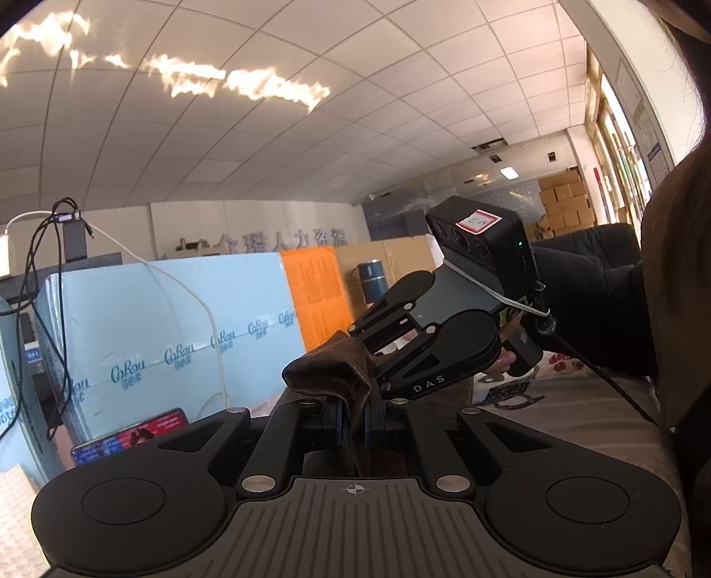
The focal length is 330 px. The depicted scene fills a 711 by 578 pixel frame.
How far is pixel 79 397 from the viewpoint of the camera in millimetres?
263

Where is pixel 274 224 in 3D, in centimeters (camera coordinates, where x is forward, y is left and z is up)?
(502.2, 131.2, 128.2)

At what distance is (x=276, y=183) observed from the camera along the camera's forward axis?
438.1cm

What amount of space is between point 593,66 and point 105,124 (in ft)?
14.74

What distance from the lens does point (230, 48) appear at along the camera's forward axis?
5.143 feet

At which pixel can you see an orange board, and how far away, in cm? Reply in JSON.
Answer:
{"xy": [316, 294], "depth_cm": 76.7}

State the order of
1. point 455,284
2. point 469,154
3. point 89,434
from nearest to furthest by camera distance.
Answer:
point 455,284 < point 89,434 < point 469,154

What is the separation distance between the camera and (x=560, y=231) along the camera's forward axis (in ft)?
11.80

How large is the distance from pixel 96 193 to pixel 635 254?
466.5cm

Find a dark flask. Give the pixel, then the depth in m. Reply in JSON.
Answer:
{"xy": [372, 280], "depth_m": 0.807}

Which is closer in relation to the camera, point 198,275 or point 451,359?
point 451,359

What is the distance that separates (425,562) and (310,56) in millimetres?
2667

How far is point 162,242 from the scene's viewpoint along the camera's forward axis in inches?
141.27

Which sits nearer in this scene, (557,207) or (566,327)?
(566,327)

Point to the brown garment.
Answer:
(331, 374)

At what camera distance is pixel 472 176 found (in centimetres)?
562.9

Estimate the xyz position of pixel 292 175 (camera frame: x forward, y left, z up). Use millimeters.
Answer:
(4267, 901, 1791)

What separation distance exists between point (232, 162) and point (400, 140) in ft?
6.96

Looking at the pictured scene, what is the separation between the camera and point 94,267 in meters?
0.31

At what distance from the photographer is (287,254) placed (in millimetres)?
730
